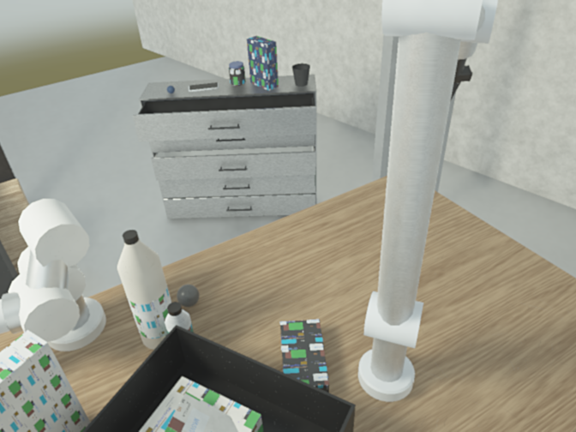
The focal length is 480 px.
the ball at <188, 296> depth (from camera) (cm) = 116.9
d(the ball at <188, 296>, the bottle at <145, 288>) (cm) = 19.7
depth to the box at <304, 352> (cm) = 103.9
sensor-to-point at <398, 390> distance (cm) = 96.7
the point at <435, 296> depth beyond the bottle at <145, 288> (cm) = 22.4
